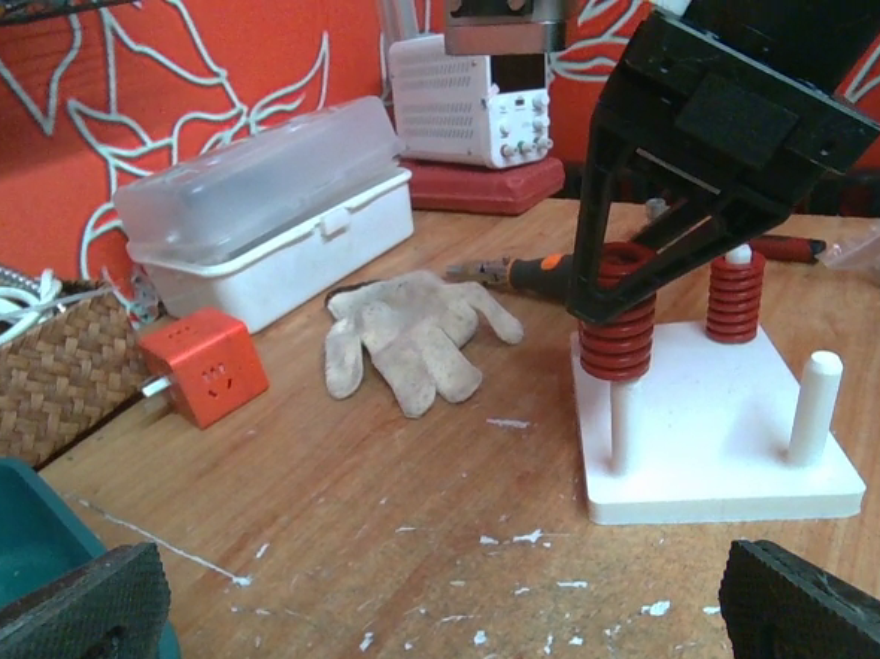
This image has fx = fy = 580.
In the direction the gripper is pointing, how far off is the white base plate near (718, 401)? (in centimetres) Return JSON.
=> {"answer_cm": 20.7}
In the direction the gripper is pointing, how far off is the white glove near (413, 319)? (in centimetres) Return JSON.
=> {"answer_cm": 33.9}
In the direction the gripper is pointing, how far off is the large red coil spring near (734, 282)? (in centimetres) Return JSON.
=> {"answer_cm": 25.8}
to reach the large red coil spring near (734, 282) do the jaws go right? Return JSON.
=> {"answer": true}
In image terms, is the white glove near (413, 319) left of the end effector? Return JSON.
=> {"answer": true}
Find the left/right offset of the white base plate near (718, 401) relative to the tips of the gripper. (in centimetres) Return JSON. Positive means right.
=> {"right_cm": 15.0}
